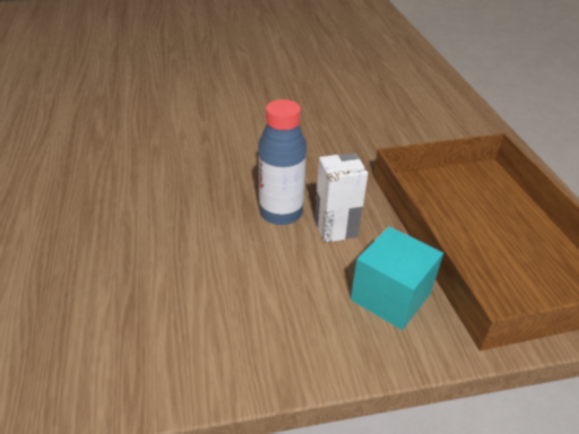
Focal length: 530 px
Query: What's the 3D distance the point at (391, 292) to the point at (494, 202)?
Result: Approximately 212 millimetres.
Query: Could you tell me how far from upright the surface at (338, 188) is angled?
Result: Approximately 0 degrees.
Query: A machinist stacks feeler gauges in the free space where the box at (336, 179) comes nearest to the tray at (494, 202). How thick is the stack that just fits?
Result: Approximately 51 millimetres.
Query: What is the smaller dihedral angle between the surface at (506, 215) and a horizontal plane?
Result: Approximately 0 degrees.
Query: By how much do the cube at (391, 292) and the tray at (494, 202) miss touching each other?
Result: Approximately 12 millimetres.
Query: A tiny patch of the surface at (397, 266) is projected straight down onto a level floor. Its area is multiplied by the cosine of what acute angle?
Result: Approximately 0 degrees.
